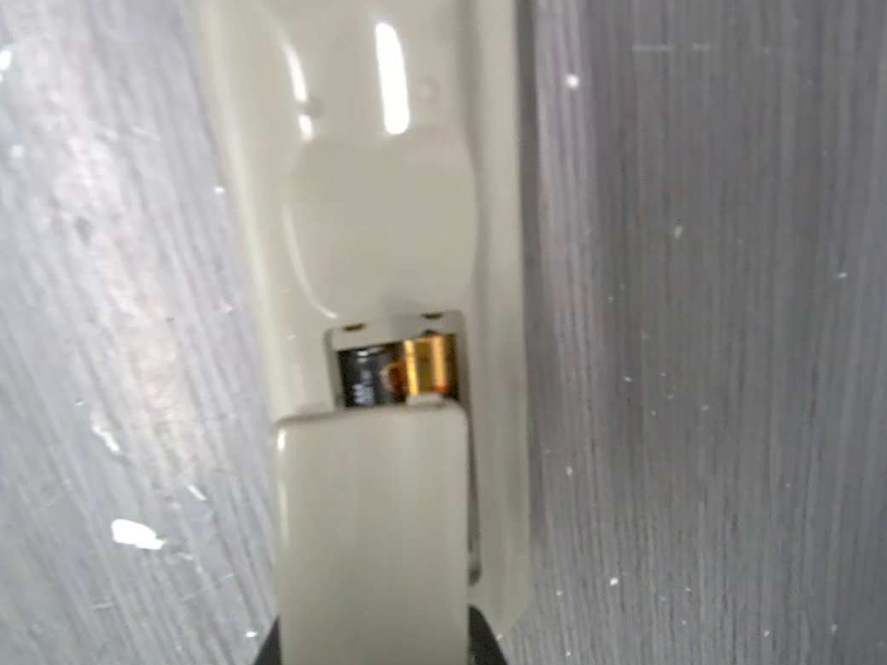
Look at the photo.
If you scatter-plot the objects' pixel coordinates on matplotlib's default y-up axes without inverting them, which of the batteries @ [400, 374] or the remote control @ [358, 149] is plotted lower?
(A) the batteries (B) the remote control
B

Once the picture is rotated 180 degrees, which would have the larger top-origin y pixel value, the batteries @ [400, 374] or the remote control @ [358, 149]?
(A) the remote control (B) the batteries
A

